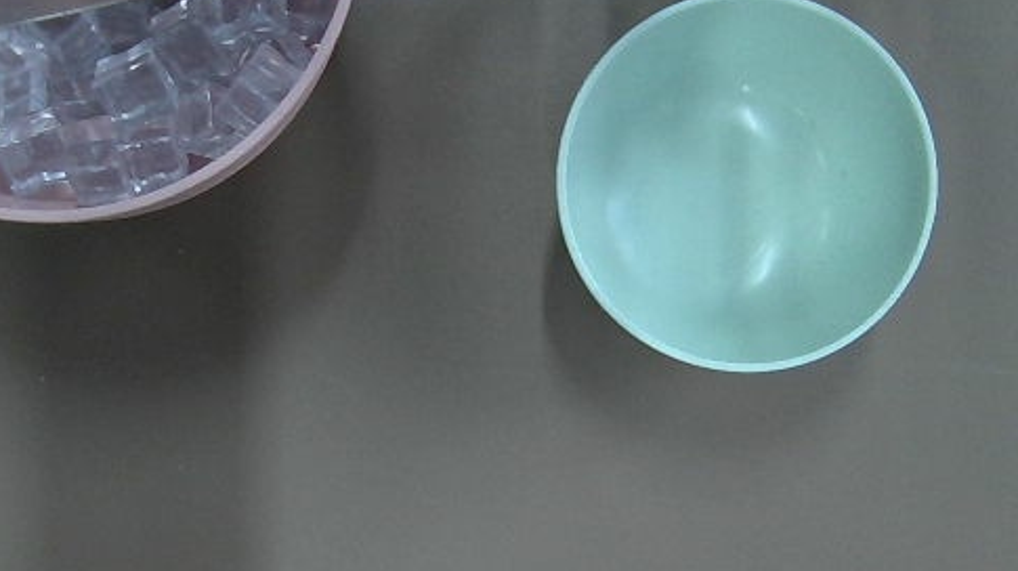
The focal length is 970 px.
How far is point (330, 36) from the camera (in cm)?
30.2
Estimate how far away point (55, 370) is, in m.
0.40
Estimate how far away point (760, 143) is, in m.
0.40
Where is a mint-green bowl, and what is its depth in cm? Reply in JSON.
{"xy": [746, 160], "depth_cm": 39.6}
